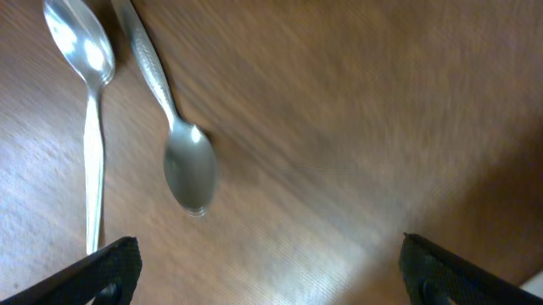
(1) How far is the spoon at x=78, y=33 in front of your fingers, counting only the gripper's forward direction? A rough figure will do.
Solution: 6 centimeters
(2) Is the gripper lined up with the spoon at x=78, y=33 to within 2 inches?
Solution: no
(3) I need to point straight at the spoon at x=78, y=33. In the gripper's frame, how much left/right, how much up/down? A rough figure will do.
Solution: 9 centimeters to the left, 7 centimeters up
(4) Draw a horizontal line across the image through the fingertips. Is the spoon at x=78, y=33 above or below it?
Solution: above
